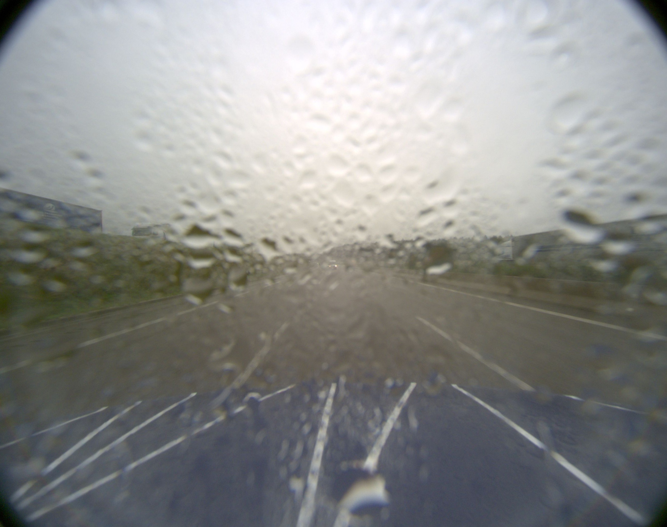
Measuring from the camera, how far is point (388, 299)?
10.3m

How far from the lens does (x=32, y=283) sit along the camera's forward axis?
9.42 meters

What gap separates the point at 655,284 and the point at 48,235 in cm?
2559

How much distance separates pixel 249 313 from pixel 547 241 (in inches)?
981

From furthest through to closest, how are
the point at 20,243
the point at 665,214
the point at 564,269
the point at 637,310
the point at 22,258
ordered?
1. the point at 665,214
2. the point at 20,243
3. the point at 22,258
4. the point at 564,269
5. the point at 637,310

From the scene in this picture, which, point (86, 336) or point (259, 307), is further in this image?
point (259, 307)

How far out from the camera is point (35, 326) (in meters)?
6.83

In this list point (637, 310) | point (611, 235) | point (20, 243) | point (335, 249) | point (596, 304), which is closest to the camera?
point (335, 249)

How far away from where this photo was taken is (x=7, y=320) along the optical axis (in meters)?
7.78

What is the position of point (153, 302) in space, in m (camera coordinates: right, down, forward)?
(-8.67, 1.72, 11.18)

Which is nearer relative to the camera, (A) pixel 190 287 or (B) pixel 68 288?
(B) pixel 68 288

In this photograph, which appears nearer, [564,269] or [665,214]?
[564,269]

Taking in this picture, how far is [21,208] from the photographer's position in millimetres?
16504

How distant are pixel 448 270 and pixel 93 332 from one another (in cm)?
1702

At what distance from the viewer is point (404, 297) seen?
10915 millimetres

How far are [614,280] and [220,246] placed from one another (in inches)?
1648

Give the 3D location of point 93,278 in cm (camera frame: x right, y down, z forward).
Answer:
(-1186, 63, 1151)

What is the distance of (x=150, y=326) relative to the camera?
669 cm

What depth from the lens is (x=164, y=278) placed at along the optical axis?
16.7 meters

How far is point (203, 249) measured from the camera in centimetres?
2943

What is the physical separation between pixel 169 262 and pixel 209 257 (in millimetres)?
7611

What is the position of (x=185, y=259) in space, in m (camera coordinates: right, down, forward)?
(-14.08, -0.61, 22.09)

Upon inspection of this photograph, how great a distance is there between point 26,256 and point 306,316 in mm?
12890
